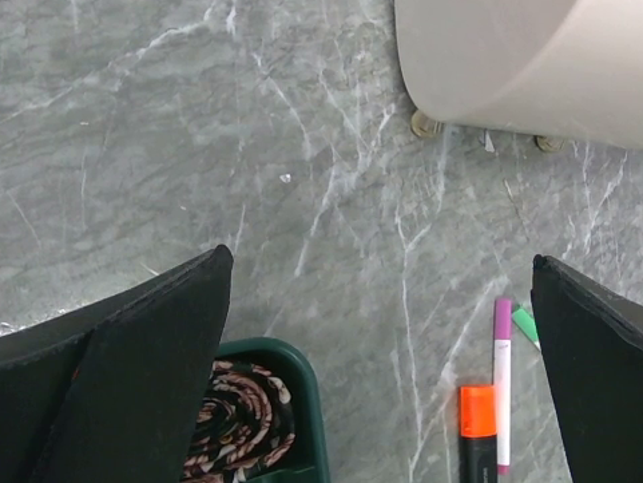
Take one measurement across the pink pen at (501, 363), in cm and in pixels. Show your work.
Actual size: about 12.4 cm
Endpoints: (500, 474), (503, 297)
Size in pixels = sqrt((503 - 500)^2 + (474 - 297)^2) = 177 px
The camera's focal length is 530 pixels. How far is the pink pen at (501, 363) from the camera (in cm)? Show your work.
Distance = focal length * actual size / size in pixels = 530 * 12.4 / 177 = 37.1 cm
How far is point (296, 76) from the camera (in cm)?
38.0
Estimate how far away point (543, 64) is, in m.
0.25
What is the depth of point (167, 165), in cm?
32.7
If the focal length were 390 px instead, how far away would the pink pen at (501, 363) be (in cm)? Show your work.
Distance = focal length * actual size / size in pixels = 390 * 12.4 / 177 = 27.3 cm
